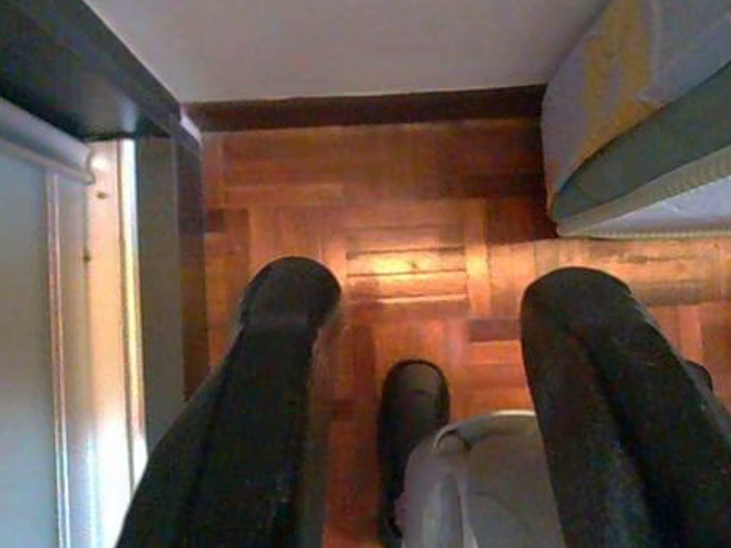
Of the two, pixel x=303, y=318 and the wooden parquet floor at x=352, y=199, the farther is the wooden parquet floor at x=352, y=199.
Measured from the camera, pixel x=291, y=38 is 46.5 cm away.
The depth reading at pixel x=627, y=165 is 41.3 cm.
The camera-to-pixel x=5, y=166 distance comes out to 44.7 cm.
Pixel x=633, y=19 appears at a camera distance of 38.0 cm.
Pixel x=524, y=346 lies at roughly 11.0 cm from the camera.
